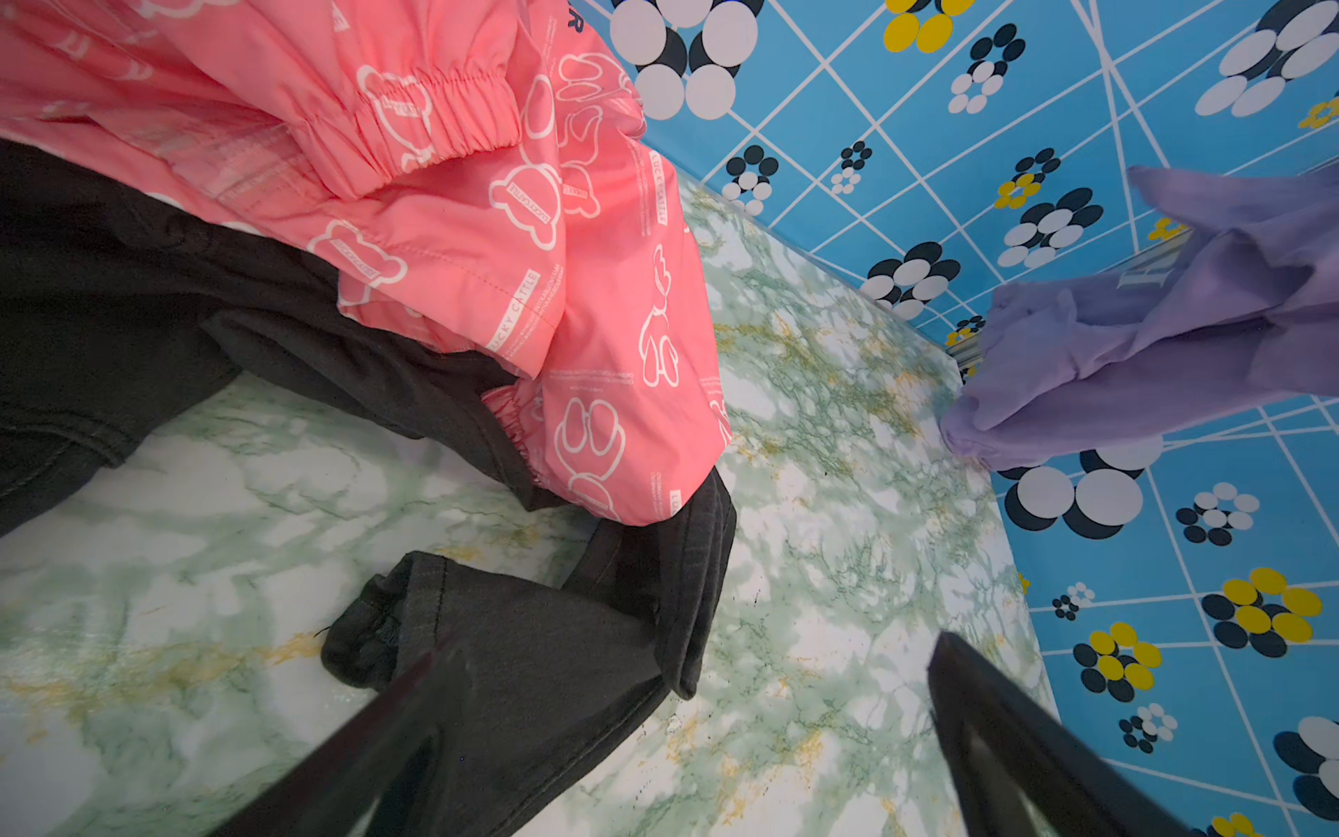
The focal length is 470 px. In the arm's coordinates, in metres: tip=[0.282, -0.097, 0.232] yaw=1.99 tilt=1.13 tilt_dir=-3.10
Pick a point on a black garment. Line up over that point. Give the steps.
Black garment: at (146, 300)
Going straight down, the gripper lands at: (433, 680)
Offset right in the image ~ -0.159 m
Offset up in the image ~ 0.137 m
Image right, in the arm's axes = (cos(yaw), sin(yaw)) = (cos(1.99), sin(1.99)) = (-0.407, 0.913)
Image up, in the arm's axes = (-sin(yaw), cos(yaw)) = (-0.913, -0.407)
Move = offset right * image right + offset up * image up = -0.159 * (-0.407, 0.913) + 0.137 * (-0.913, -0.407) = (-0.060, -0.201) m
New position = tip + move = (0.282, -0.097) + (-0.060, -0.201) = (0.222, -0.298) m
Distance to move = sqrt((-0.060)**2 + (-0.201)**2) = 0.210 m
Lined up before moving (within 0.02 m)? 0.210 >= 0.02, so no
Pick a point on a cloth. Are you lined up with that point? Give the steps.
Cloth: at (415, 137)
Going straight down, the gripper lands at: (433, 680)
Offset right in the image ~ -0.084 m
Offset up in the image ~ 0.166 m
Image right, in the arm's axes = (cos(yaw), sin(yaw)) = (cos(1.99), sin(1.99)) = (-0.407, 0.913)
Image up, in the arm's axes = (-sin(yaw), cos(yaw)) = (-0.913, -0.407)
Move = offset right * image right + offset up * image up = -0.084 * (-0.407, 0.913) + 0.166 * (-0.913, -0.407) = (-0.117, -0.144) m
New position = tip + move = (0.282, -0.097) + (-0.117, -0.144) = (0.165, -0.241) m
Distance to move = sqrt((-0.117)**2 + (-0.144)**2) = 0.186 m
Lined up (within 0.02 m)? 0.186 >= 0.02, so no
